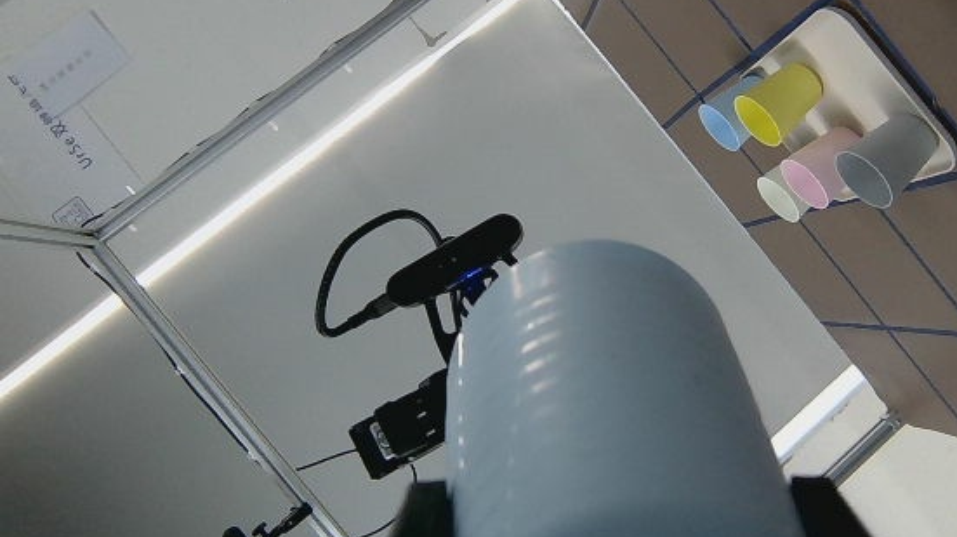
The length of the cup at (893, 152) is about 4in.
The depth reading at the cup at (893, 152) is 33in.
